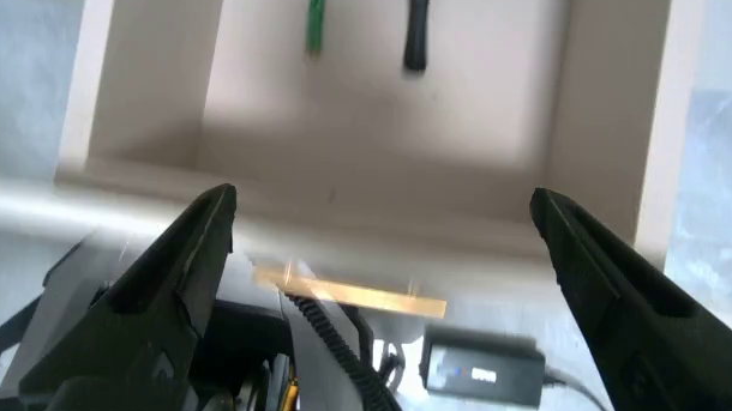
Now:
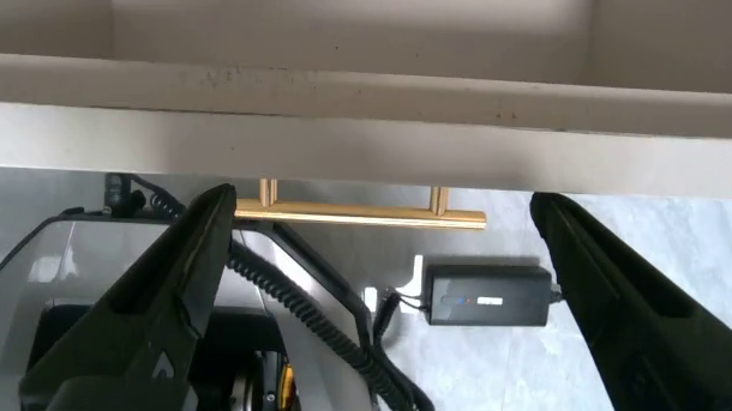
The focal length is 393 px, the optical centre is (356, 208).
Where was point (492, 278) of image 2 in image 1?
[488, 353]
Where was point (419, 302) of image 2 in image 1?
[418, 370]
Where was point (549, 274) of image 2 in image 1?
[543, 358]
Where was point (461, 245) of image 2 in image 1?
[461, 317]
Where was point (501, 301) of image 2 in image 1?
[494, 377]
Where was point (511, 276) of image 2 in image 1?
[506, 354]
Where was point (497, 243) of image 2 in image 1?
[495, 320]
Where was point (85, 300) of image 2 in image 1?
hidden
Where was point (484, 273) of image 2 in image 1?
[480, 347]
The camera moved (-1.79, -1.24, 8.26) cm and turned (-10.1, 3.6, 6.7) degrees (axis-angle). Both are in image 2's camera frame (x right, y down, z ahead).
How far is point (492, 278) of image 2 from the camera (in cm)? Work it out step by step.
Same point in image 1: (488, 353)
Lens distortion: small
Corrected for the turn = (488, 353) rotated by (10.1, -3.6, -6.7) degrees = (467, 263)
Parallax in x = 467 − 492 = -25 px
Pixels from centre = 467 − 356 = 111 px
Depth = (focal length × move right − pixels from centre × move ahead) / parallax = (393 × (-1.79) − 111 × 8.26) / (-25) = (-703.47 − 916.86) / (-25) = -1620.33 / (-25) = 64.8 cm
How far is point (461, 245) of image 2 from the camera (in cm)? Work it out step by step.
Same point in image 1: (461, 317)
Lens distortion: small
Corrected for the turn = (461, 317) rotated by (10.1, -3.6, -6.7) degrees = (440, 233)
Parallax in x = 440 − 461 = -21 px
Pixels from centre = 440 − 356 = 84 px
Depth = (focal length × move right − pixels from centre × move ahead) / parallax = (393 × (-1.79) − 84 × 8.26) / (-21) = (-703.47 − 693.84) / (-21) = -1397.31 / (-21) = 66.5 cm
